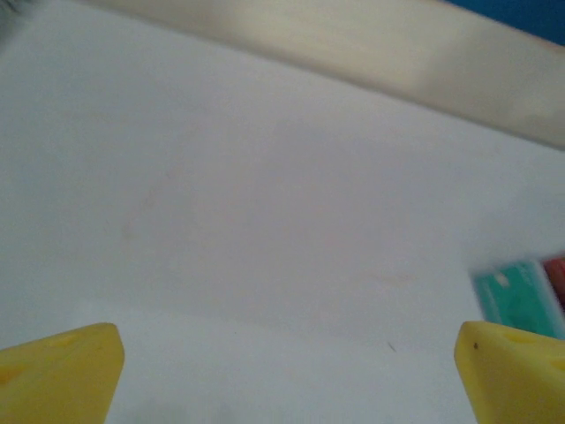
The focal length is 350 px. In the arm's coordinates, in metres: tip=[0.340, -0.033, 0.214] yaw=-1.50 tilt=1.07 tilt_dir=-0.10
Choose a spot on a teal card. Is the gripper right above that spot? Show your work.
Teal card: at (516, 299)
Where the gripper would land: (208, 405)
Gap right in the image: about 0.284 m
Gap up in the image: about 0.093 m
Image right, in the arm's axes = (cos(yaw), sin(yaw)) = (cos(-1.50), sin(-1.50)) = (0.071, -0.997)
Image up, in the arm's axes = (-sin(yaw), cos(yaw)) = (0.997, 0.071)
Move = gap right * image right + gap up * image up = 0.284 * (0.071, -0.997) + 0.093 * (0.997, 0.071) = (0.113, -0.277) m
Goal = tip + move = (0.340, -0.033) + (0.113, -0.277) = (0.453, -0.310) m
Distance to move = sqrt(0.113^2 + (-0.277)^2) = 0.299 m
Lined up (within 0.02 m)? 0.299 >= 0.02, so no
